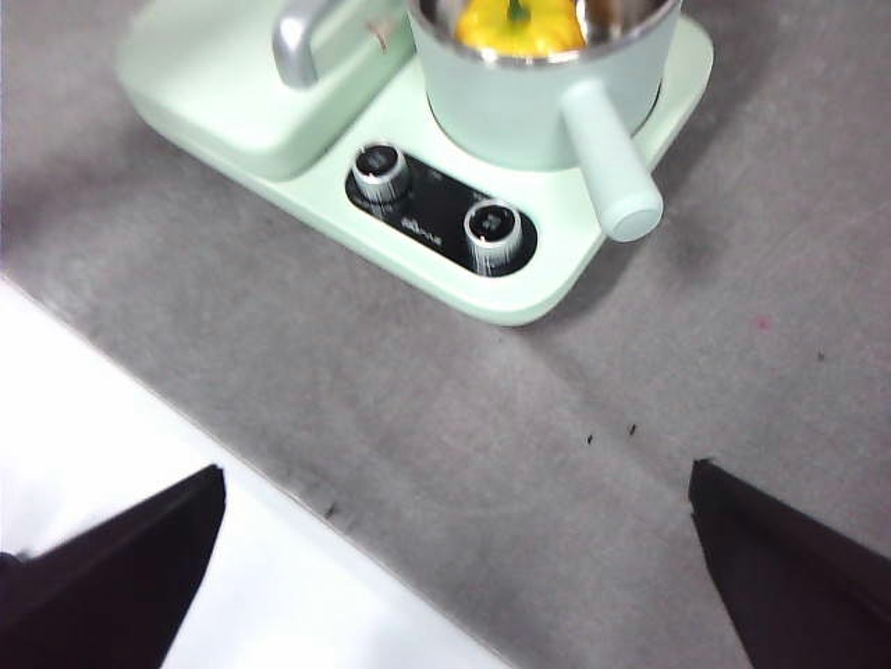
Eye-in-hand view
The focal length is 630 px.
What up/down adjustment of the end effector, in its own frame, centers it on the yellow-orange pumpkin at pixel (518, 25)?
106 mm up

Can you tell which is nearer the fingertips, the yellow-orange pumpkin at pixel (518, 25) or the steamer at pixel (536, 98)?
the steamer

